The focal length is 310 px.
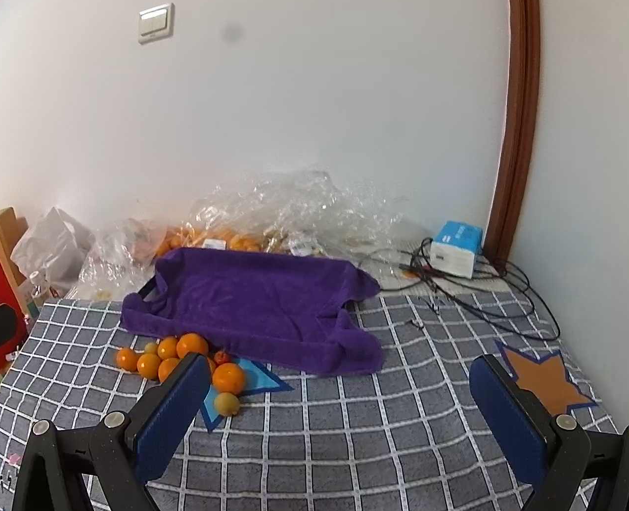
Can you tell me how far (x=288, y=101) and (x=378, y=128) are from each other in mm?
191

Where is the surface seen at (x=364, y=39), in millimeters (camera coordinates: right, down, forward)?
(89, -430, 488)

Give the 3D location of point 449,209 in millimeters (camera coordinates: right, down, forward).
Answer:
(309, -108, 652)

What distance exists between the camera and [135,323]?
0.386 metres

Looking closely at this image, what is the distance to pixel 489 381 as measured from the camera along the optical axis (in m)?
0.084

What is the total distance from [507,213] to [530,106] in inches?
10.21

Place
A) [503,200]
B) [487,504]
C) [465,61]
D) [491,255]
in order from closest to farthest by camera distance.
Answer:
[487,504] < [465,61] < [503,200] < [491,255]

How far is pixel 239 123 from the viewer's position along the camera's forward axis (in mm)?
574

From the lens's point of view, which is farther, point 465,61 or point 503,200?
point 503,200

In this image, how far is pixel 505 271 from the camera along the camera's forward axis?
56.5cm

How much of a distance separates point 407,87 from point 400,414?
0.579m

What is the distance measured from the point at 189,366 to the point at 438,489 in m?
0.259

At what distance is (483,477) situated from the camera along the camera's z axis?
7.96 inches

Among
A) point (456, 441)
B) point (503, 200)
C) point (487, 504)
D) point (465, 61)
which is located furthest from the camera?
point (503, 200)

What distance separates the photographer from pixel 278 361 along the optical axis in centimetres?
35.7

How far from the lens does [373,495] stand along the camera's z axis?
0.682ft

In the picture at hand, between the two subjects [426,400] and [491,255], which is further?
[491,255]

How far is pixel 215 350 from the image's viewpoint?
36.9cm

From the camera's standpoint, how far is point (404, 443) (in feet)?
0.835

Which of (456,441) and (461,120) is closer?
(456,441)

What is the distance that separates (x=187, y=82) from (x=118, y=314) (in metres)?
0.469

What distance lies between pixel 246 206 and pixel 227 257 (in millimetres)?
125

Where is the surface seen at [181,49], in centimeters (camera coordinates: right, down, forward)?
(-29.0, -43.4, 48.9)
